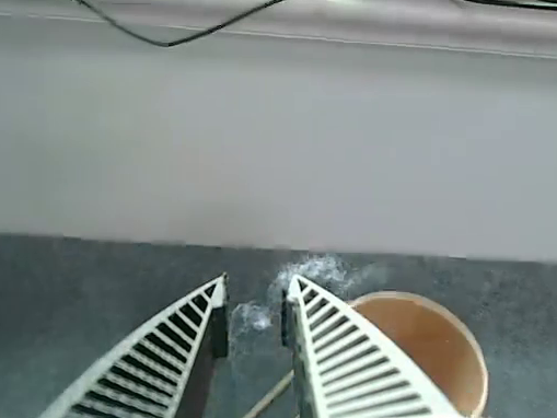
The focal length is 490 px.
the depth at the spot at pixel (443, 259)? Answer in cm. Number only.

51.3

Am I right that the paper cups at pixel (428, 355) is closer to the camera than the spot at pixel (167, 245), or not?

Yep

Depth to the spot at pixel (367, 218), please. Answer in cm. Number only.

47.1

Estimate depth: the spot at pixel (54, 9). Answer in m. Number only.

0.295

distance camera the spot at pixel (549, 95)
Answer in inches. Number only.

14.9

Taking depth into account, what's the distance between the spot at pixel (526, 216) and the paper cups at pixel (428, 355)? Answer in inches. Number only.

10.3

